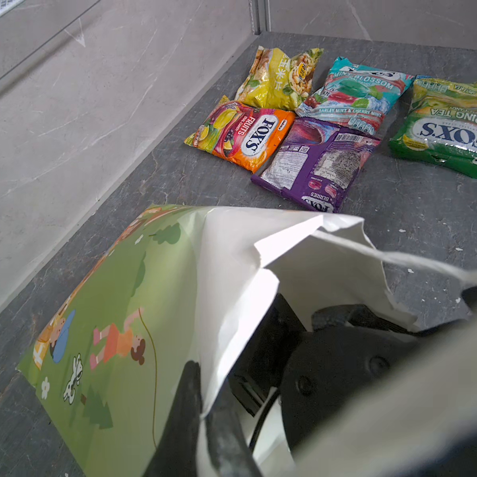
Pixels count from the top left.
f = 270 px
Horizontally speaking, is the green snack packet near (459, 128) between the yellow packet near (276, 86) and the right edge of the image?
yes
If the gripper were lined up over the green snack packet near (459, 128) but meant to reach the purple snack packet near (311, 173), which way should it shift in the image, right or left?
left
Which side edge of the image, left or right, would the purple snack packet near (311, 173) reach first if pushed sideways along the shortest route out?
right
